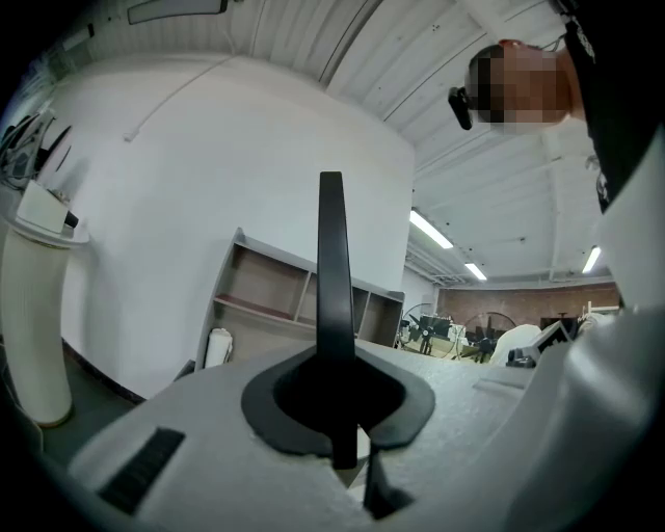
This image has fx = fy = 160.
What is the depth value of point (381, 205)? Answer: The depth is 994 mm.
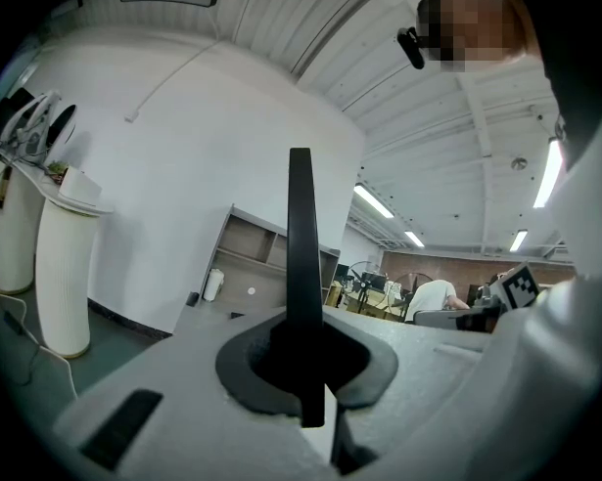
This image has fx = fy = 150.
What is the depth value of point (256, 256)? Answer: The depth is 988 mm.
